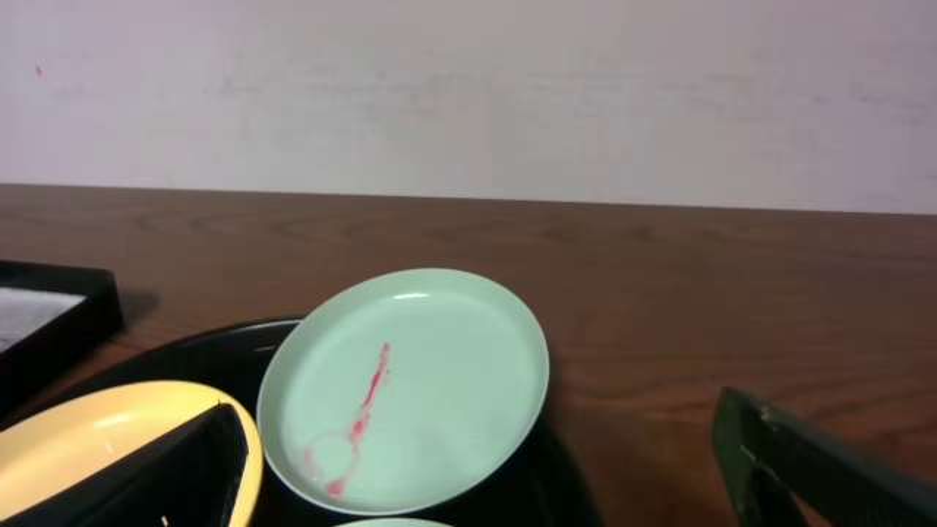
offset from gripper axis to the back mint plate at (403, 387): left by 4 cm, down by 13 cm
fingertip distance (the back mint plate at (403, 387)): 22 cm
